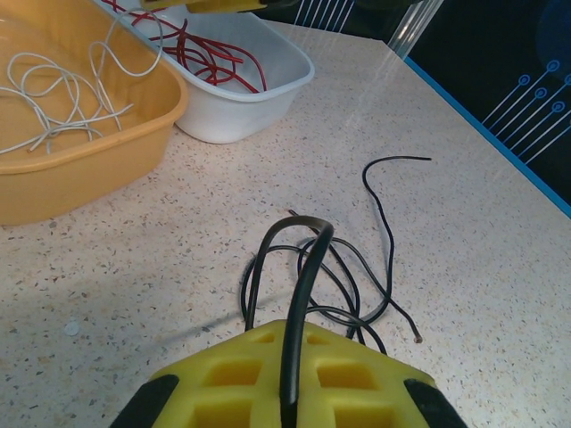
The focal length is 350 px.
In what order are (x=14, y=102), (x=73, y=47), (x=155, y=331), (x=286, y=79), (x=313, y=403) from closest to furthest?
(x=313, y=403) → (x=155, y=331) → (x=14, y=102) → (x=73, y=47) → (x=286, y=79)

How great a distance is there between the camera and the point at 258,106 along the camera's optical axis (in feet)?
0.979

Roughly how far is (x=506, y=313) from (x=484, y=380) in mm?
88

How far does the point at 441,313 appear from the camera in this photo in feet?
0.976

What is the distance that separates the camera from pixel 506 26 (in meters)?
0.607

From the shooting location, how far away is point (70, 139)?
25.9 cm

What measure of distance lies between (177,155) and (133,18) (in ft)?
0.730

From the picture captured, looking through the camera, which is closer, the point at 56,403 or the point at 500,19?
the point at 56,403

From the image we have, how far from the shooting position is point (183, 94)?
0.243 meters

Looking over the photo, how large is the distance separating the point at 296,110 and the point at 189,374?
0.389m

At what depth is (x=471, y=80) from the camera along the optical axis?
0.670 metres

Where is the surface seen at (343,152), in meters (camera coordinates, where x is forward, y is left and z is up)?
(0.398, -0.066, 0.069)

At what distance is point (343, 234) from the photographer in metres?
0.315

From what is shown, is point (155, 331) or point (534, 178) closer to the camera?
point (155, 331)

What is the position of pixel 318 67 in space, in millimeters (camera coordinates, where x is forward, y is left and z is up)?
(525, -51, 222)

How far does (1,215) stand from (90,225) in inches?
1.87

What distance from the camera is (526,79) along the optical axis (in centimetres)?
59.5

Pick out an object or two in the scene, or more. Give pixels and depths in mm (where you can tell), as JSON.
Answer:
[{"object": "blue strip", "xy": [484, 131], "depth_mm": 652}, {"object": "thin black flexible wire", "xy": [306, 254]}]
